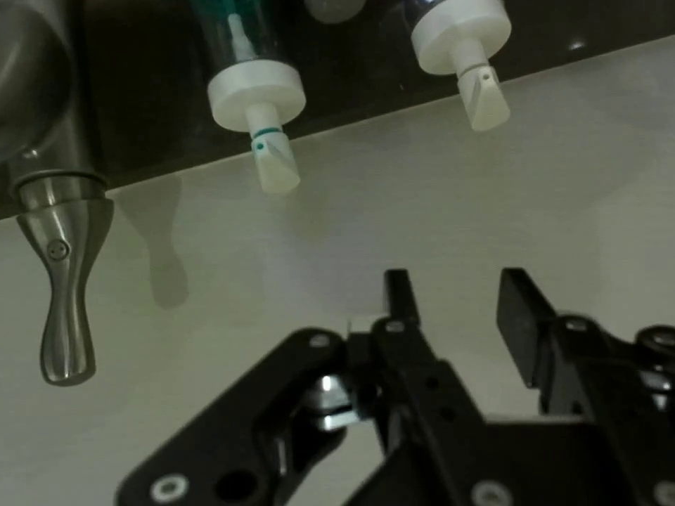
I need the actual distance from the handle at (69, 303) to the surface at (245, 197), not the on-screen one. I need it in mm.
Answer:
162 millimeters
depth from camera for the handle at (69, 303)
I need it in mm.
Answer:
283 millimeters
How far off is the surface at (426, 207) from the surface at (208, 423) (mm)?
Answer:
332 millimeters
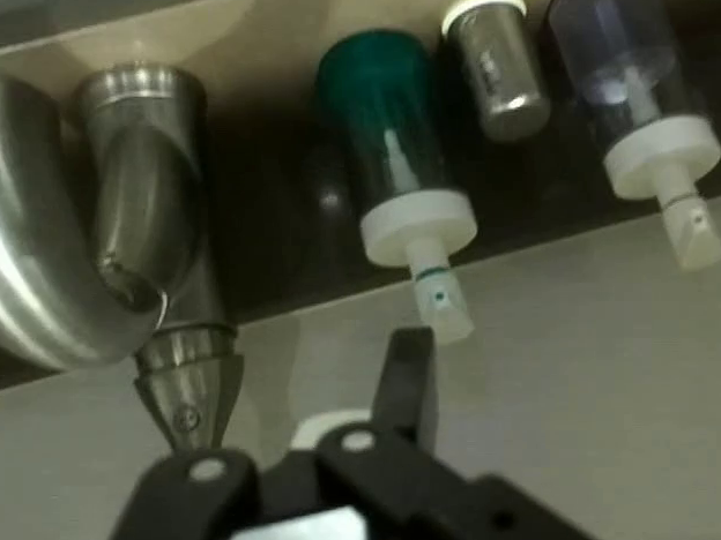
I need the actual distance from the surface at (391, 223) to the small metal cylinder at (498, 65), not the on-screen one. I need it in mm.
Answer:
103 millimeters
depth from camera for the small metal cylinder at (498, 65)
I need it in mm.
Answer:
437 millimeters
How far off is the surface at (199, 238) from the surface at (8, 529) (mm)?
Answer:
237 millimeters
